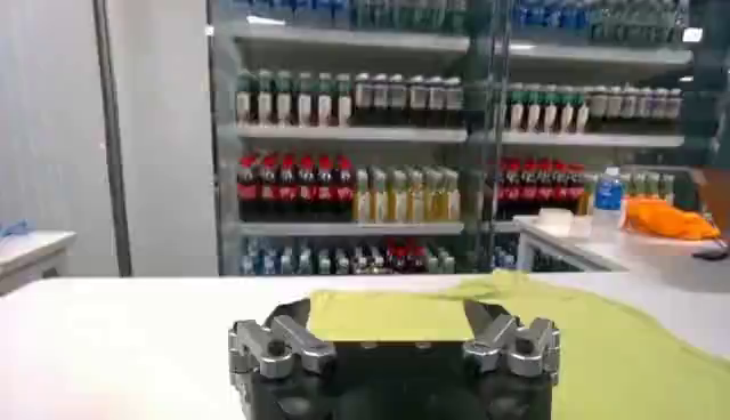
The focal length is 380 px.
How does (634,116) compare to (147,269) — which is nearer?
(634,116)

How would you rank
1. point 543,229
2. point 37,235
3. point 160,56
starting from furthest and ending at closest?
point 160,56, point 543,229, point 37,235

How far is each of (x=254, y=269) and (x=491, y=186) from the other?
942mm

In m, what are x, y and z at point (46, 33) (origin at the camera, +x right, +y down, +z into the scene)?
(-1.471, -0.832, 1.722)

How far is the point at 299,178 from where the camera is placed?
1.417 m

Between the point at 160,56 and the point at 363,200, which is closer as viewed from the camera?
the point at 363,200

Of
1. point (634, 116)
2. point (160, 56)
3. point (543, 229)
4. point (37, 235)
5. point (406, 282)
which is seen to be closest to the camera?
point (406, 282)

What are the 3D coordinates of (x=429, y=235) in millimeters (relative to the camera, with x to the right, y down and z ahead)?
(280, 92, 1671)

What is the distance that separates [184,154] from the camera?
188.6cm

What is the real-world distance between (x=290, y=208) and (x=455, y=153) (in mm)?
721

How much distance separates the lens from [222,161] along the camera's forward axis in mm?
1304

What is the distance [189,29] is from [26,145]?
964 millimetres

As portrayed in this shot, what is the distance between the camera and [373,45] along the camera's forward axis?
141.5 centimetres

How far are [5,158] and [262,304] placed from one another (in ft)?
6.585

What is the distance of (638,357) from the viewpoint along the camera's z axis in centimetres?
47.2

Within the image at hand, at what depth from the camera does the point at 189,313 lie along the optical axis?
1.884 ft

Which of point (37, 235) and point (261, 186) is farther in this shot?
point (261, 186)

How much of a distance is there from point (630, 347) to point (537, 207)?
116.5 cm

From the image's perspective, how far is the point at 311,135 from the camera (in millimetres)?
1379

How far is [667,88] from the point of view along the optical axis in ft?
5.545

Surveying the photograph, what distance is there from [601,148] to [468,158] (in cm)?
88.2

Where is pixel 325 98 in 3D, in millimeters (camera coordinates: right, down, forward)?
(-151, -430, 1394)

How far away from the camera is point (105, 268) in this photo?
76.05 inches
